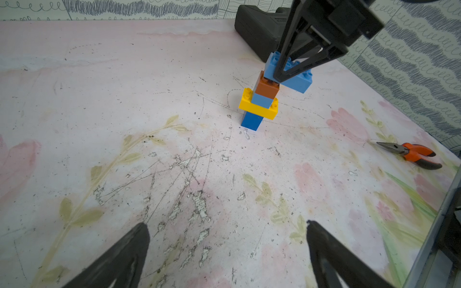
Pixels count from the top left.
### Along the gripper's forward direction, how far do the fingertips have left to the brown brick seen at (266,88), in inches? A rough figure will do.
7

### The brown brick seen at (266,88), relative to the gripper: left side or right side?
right

